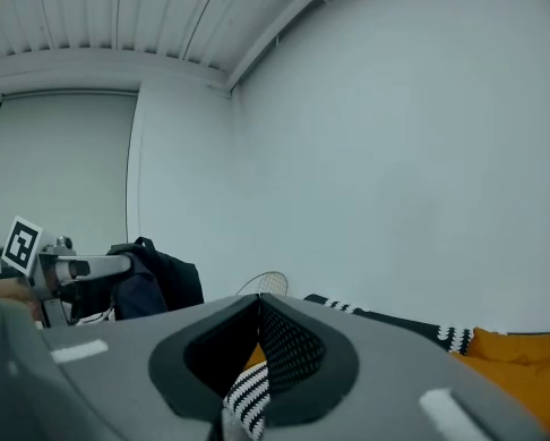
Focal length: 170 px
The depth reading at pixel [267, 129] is 1.4 meters.
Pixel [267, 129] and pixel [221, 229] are 1.0 meters apart.
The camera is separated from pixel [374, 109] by 0.7 meters.
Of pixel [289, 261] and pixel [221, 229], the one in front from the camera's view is pixel [289, 261].
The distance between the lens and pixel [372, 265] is 0.8 meters.
